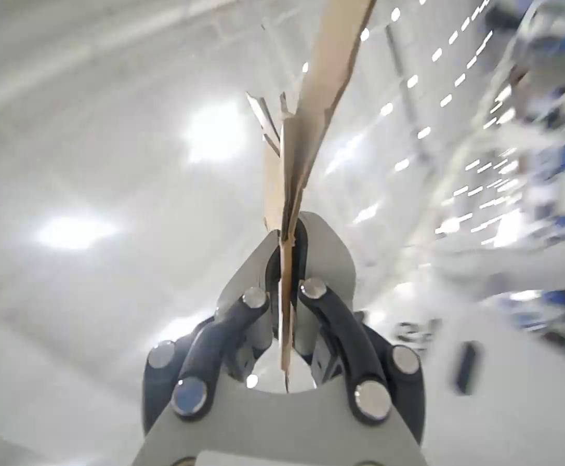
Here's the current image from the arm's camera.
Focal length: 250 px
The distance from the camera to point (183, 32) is 283 centimetres.
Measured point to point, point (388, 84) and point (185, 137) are 389 centimetres apart.
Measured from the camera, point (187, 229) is 318 centimetres away.
